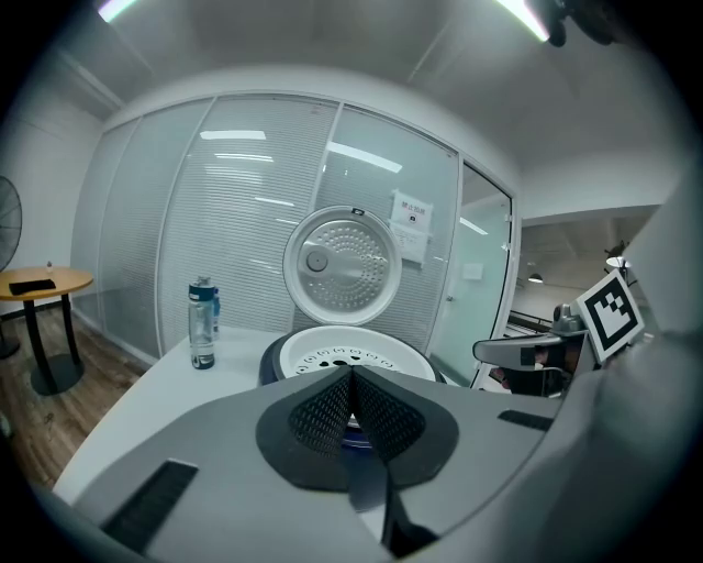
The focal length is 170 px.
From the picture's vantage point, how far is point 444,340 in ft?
6.397

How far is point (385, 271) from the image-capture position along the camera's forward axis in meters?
0.393

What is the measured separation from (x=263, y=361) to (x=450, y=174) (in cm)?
168.6

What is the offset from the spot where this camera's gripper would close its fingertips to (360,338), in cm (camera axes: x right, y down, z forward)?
(1.7, 5.7, 21.3)

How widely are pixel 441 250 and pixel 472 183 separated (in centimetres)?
86.3

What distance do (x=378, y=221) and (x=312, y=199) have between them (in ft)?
2.507

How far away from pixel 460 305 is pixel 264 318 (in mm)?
2100

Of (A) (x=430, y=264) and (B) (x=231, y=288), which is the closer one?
(B) (x=231, y=288)

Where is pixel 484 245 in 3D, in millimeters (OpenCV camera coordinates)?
(1352, -370, 1354)

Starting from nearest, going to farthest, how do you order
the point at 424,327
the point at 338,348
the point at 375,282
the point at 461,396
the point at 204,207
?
the point at 461,396 → the point at 338,348 → the point at 375,282 → the point at 204,207 → the point at 424,327

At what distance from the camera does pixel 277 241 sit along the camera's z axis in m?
0.956

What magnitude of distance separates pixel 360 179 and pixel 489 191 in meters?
1.438

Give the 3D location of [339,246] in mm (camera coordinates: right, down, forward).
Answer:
(-18, -79, 356)

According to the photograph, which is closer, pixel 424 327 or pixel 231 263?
pixel 231 263

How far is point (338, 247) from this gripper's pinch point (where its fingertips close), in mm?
279

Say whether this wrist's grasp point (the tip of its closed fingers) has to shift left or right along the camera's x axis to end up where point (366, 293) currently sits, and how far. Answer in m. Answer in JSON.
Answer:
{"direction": "right", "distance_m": 0.034}

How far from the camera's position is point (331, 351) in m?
0.298

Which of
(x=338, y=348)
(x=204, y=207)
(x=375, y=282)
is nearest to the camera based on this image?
(x=338, y=348)

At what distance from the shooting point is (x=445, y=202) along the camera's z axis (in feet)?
3.727

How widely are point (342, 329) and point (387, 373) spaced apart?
0.761 ft

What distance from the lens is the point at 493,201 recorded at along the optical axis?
4.323ft

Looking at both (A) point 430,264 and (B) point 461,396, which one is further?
(A) point 430,264

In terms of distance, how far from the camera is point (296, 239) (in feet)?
1.040

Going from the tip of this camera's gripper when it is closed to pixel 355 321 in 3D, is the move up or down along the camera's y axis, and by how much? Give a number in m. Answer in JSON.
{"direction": "down", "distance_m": 0.033}

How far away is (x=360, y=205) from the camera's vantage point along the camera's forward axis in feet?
3.377

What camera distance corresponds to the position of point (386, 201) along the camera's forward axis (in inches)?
41.55

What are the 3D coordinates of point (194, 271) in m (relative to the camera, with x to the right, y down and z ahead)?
(-1.011, -0.080, 0.866)
